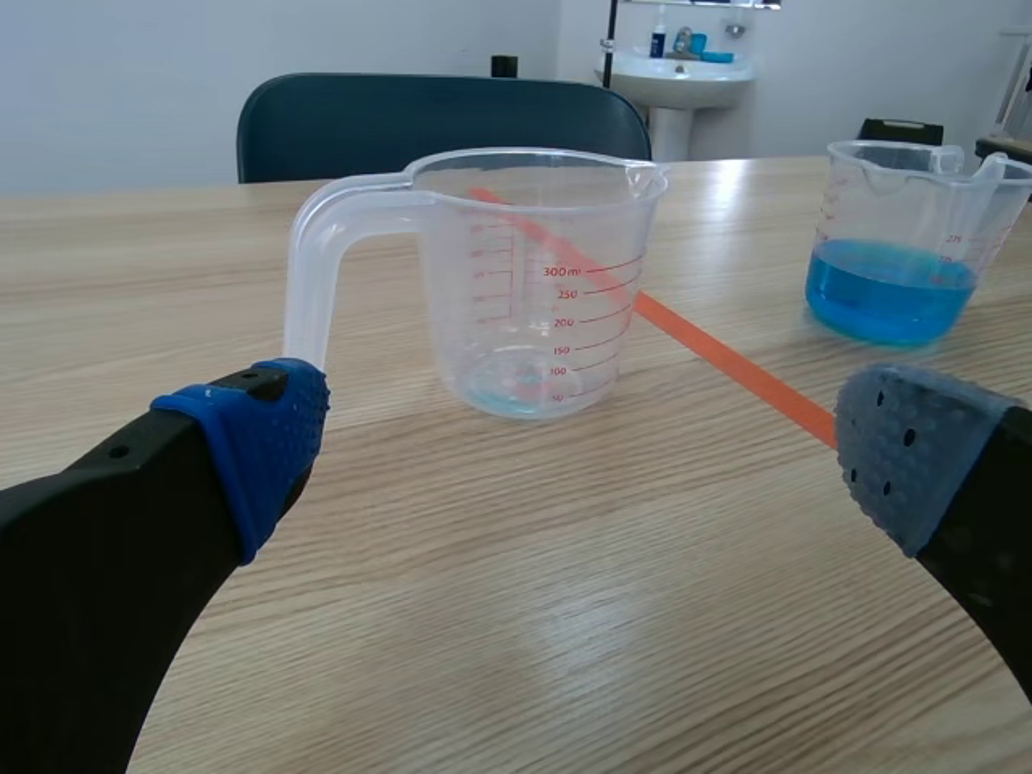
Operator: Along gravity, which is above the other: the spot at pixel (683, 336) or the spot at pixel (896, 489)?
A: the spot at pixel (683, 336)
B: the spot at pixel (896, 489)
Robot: B
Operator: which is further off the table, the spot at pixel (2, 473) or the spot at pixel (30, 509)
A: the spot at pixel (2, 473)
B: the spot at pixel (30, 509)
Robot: B
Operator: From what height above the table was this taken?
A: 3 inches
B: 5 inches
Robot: B
